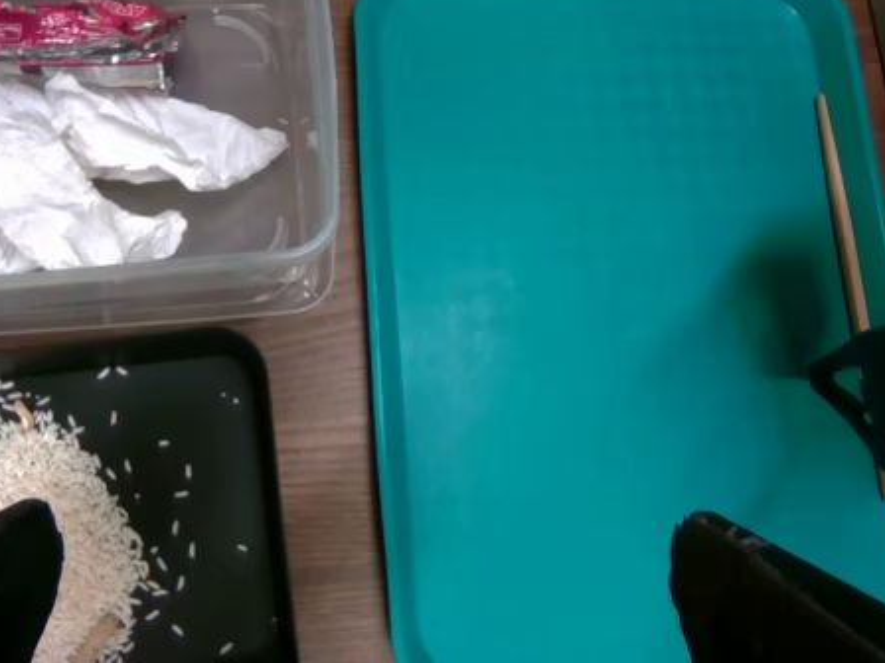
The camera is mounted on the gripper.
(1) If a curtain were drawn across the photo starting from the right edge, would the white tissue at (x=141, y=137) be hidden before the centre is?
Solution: No
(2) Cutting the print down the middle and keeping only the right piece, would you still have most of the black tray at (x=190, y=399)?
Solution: No
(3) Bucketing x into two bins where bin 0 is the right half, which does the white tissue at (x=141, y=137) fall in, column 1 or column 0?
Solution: Column 1
